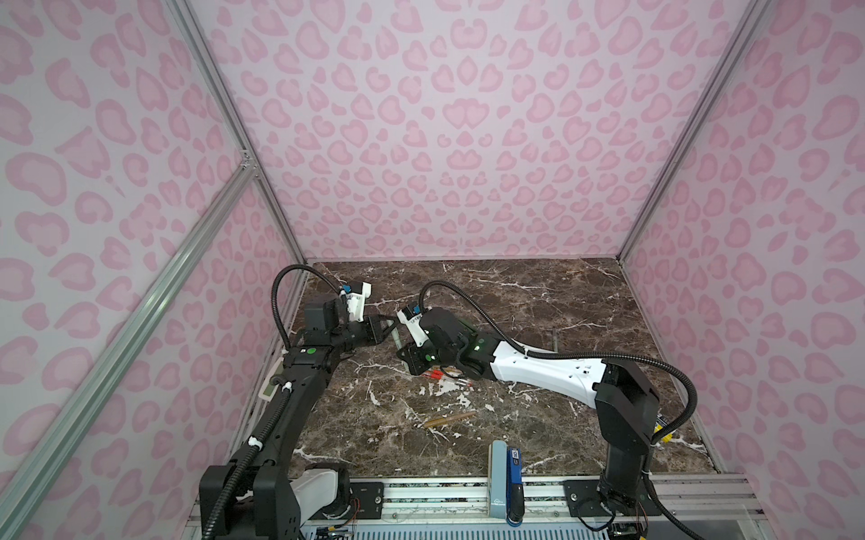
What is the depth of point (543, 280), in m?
1.17
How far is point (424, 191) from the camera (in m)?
1.06
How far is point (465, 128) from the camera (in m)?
0.92
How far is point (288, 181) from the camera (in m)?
1.02
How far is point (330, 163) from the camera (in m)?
0.99
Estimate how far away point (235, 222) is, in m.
0.91
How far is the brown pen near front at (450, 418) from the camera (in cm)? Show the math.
Opposite edges: (423, 425), (476, 412)
True span ≈ 14.0 cm
Apparent span = √((476 − 423)² + (425 − 412)²) = 55 px
Focal length ≈ 340 px
Depth = focal length × true span / apparent span = 340 × 14.0 / 55 = 86.5 cm
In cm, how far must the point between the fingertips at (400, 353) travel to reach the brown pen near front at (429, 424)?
20.6
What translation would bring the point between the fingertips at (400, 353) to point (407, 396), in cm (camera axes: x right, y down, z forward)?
0.5, 13.4, 9.7
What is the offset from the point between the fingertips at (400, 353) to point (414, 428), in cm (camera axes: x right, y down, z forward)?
3.1, 19.9, 4.6
